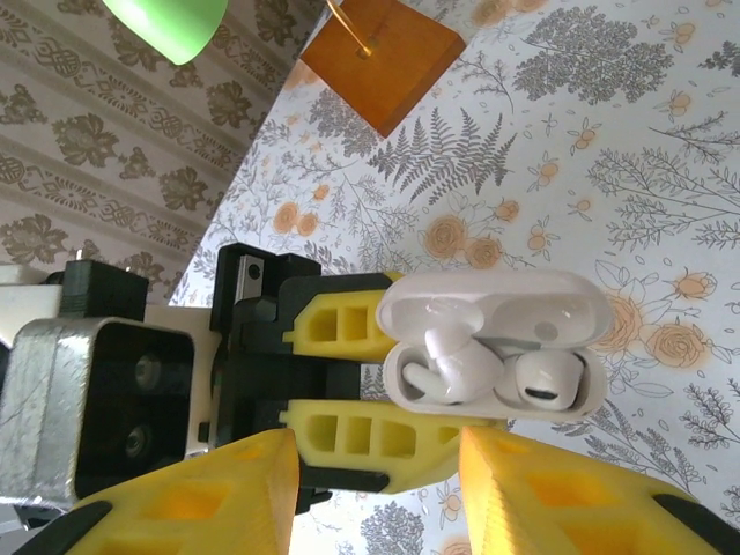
Input: If the wrist turned the camera toward the lid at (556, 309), would it be turning right or left?
Output: right
Input: Suppose a half-photo thumbnail must include the charging case at (517, 312). Which half, right or left, should it show?
Output: right
Input: From the point of view of a person staring straight into this camera, is the lid toward their left or right?
Output: left
